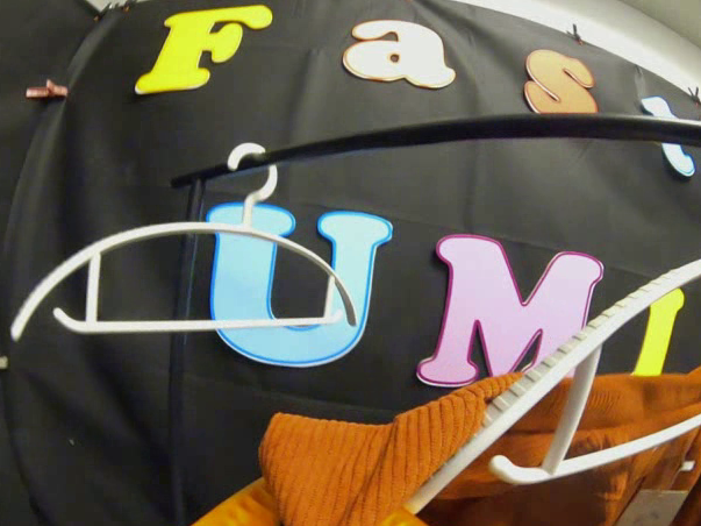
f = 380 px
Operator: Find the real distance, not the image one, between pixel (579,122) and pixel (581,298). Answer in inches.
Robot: About 23.0 in.
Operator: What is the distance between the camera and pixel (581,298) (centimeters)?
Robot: About 63.0 cm.
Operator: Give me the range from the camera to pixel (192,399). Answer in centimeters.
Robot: About 60.7 cm.
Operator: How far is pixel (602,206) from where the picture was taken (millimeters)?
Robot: About 651 mm.
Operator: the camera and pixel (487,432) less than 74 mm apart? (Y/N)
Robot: N.
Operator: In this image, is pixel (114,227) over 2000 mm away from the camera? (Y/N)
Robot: N.
